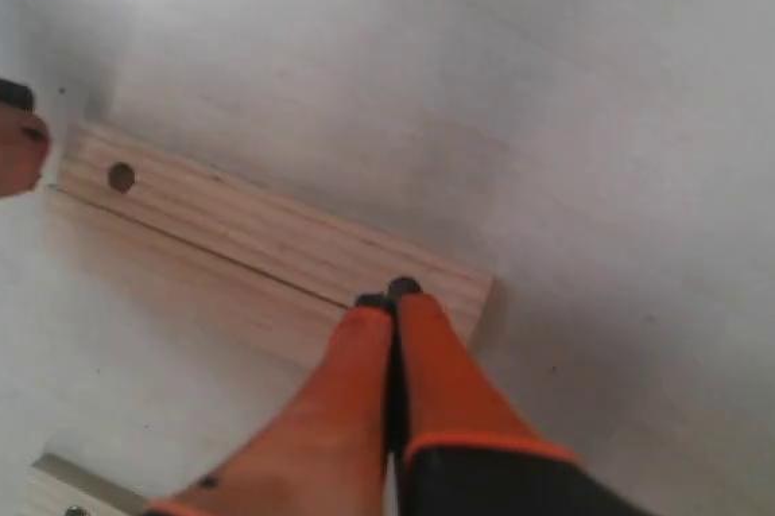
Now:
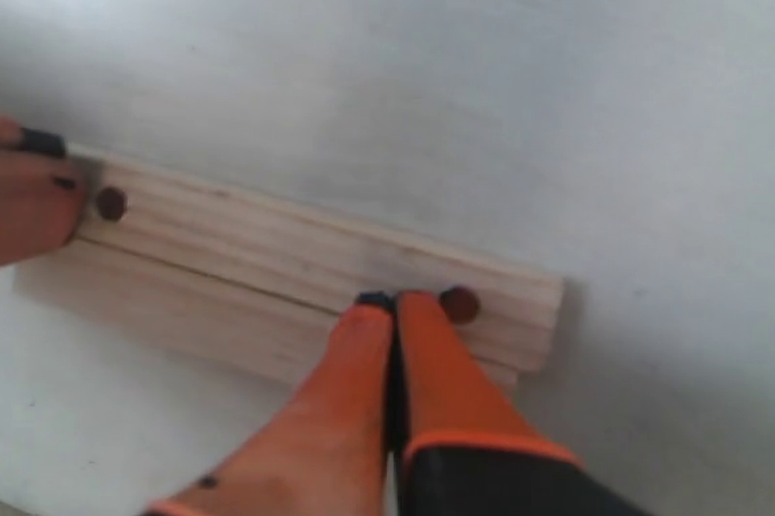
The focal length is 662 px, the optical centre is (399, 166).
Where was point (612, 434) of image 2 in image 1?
[590, 449]
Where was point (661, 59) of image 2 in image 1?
[650, 151]
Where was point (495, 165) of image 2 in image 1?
[511, 222]
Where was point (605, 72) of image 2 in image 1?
[606, 156]
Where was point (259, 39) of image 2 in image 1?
[324, 103]
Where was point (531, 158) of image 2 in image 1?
[541, 219]
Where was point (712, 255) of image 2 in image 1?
[680, 309]
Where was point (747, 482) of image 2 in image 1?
[696, 495]
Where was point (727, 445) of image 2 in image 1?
[682, 463]
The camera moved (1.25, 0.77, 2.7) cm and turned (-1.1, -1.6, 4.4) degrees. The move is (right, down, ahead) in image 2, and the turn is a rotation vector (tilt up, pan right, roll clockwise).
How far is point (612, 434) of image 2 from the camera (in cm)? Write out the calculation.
In image 1: (590, 449)
Lens distortion: small
Without the rotation = (590, 449) rotated by (1.1, 1.6, -4.4) degrees = (629, 420)
Parallax in x = 629 - 612 = 17 px
Pixels from centre = 629 - 399 = 230 px
Depth = (focal length * move right - pixels from centre * move ahead) / parallax = (662 * 1.25 - 230 * 2.7) / 17 = (827.5 - 621) / 17 = 206.5 / 17 = 12.1 cm
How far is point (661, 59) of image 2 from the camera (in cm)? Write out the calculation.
In image 1: (650, 151)
Lens distortion: small
Without the rotation = (650, 151) rotated by (1.1, 1.6, -4.4) degrees = (669, 118)
Parallax in y = 118 - 59 = 59 px
Pixels from centre = 118 - 166 = -48 px
Depth = (focal length * move down - pixels from centre * move ahead) / parallax = (662 * 0.77 - (-48) * 2.7) / 59 = (509.74 - (-129.6)) / 59 = 639.34 / 59 = 10.8 cm
